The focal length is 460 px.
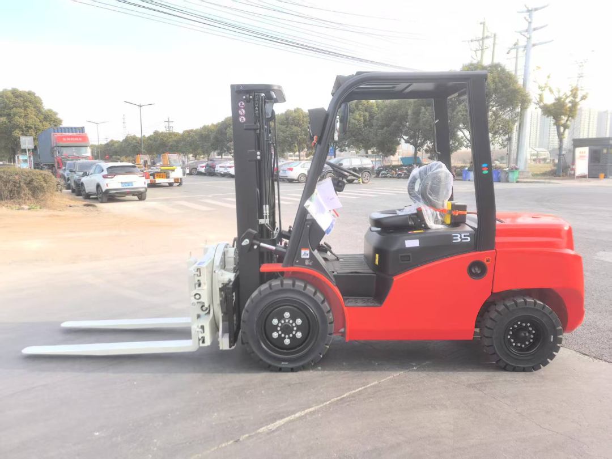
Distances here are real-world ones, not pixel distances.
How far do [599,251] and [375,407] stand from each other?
6.95 m

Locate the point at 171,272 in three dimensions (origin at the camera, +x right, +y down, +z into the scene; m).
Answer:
(-2.19, 0.71, 7.42)

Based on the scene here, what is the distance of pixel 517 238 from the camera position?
3.68 metres

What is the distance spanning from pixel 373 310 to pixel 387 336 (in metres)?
0.26

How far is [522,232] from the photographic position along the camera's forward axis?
3.72 metres

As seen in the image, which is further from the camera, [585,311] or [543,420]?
[585,311]

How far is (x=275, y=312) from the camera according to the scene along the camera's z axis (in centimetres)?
366

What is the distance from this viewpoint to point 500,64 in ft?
102

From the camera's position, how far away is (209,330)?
3.83 meters

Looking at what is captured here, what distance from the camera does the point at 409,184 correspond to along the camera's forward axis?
4.16m

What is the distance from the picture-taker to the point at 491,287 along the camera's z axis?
12.0 feet

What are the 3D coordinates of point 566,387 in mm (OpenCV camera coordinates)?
(2025, 1225, 3533)

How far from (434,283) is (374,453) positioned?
4.68 ft

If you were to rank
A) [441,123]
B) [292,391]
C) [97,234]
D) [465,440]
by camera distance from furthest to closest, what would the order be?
[97,234] > [441,123] > [292,391] > [465,440]

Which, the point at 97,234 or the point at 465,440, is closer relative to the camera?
the point at 465,440

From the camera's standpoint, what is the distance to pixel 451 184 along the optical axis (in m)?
3.84

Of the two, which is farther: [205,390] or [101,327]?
[101,327]

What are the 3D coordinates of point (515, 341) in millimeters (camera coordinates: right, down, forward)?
(1722, 925, 3744)

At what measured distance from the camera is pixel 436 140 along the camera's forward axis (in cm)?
457

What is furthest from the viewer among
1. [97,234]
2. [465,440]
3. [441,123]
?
[97,234]

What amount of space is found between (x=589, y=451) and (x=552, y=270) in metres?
1.38

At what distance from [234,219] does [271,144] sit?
969cm

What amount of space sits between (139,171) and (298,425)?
60.4ft
